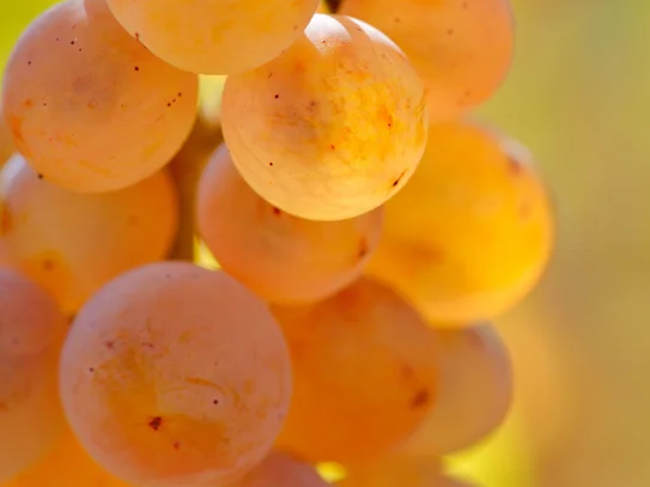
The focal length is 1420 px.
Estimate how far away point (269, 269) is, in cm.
9.8
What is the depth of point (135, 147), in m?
0.093
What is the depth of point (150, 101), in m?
0.092
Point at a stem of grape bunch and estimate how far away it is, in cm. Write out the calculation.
Pixel: (189, 180)
Endpoints: (177, 259), (202, 113)
Size in pixels = √((202 - 177)² + (259 - 113)²) = 148 px
Real size ≈ 1.1 cm
Distance = focal length · real size / size in pixels = 1420 · 1.1 / 148 = 10.6 cm
